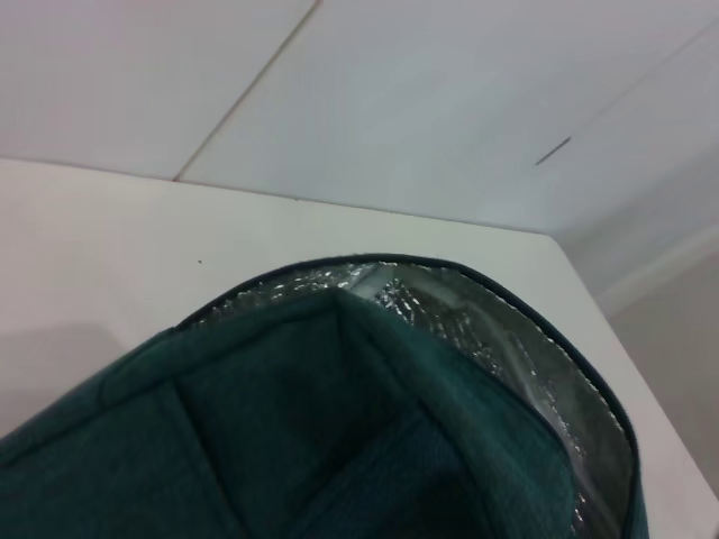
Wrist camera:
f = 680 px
The distance from the camera to point <631, 157> is 813 mm.
Judging by eye, point <58, 138> is 404 mm from the camera.
The distance from point <692, 29> to point <201, 112> is 430 mm.
The segment joining point <205, 237> and point <651, 366> has a length of 1355 mm.
The scene depth at point <19, 350> is 341 mm.
The straight-line distance between point <631, 157> and point <58, 138> is 649 mm.
In this image, the depth of point <201, 112> is roughly 435 mm.
Of point <692, 29> and point <205, 237>, the camera is farther from point <692, 29>.
